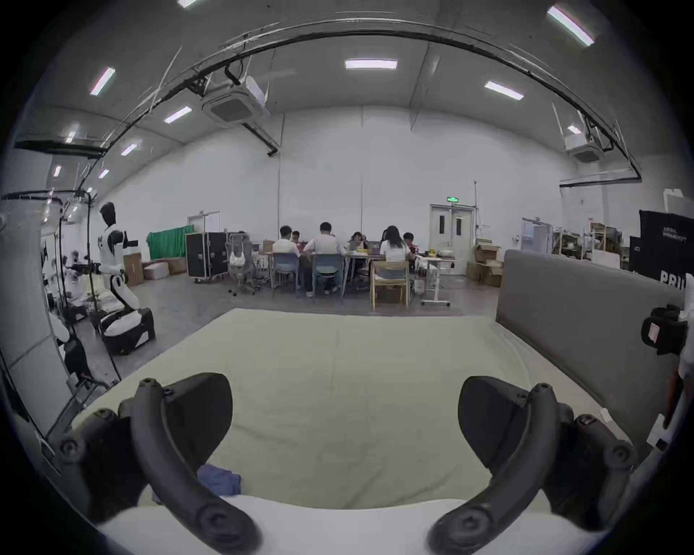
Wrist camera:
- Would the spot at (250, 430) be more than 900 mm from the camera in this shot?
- no
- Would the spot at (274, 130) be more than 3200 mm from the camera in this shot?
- yes
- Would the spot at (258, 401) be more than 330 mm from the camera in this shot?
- yes
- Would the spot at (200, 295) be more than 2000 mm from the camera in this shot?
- yes
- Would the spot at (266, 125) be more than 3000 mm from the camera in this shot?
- yes
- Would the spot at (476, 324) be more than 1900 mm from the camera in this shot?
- no
